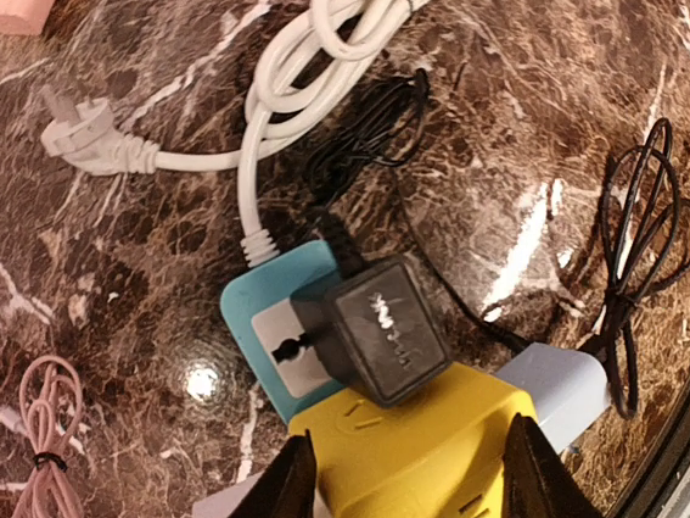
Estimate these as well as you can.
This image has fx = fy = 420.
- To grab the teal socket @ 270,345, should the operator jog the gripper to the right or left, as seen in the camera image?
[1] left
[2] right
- 1
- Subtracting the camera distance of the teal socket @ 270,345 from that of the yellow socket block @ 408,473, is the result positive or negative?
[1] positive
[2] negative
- 2
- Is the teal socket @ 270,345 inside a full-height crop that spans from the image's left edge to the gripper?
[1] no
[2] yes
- 2
